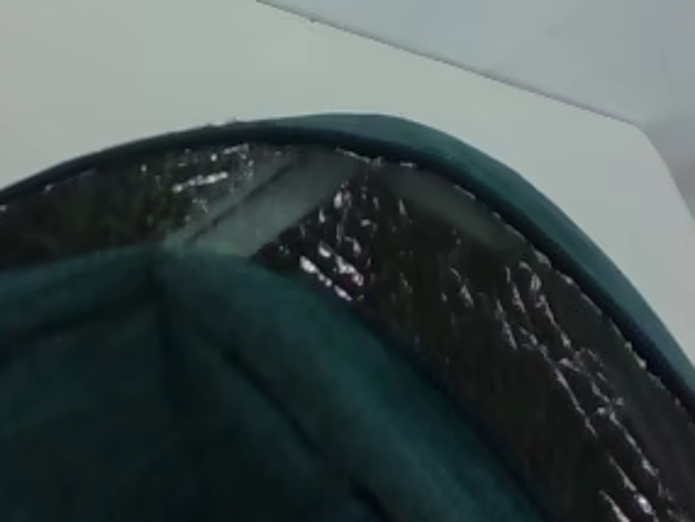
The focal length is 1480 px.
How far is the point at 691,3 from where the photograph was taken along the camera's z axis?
2.597ft

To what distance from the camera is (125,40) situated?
0.532m

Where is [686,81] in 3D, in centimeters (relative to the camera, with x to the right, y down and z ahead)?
(19.5, -10.4, 89.3)

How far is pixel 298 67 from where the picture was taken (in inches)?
24.81

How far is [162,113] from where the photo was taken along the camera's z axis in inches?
20.81

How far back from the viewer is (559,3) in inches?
28.92

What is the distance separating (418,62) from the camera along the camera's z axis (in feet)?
2.388

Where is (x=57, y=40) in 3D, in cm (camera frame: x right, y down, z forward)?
(-9.8, -7.5, 49.8)

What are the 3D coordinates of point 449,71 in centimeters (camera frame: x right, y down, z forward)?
(5.1, -9.4, 75.2)

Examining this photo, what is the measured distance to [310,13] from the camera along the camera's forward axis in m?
0.650

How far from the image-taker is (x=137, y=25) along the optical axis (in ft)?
1.786

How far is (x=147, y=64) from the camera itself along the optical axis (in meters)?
0.536
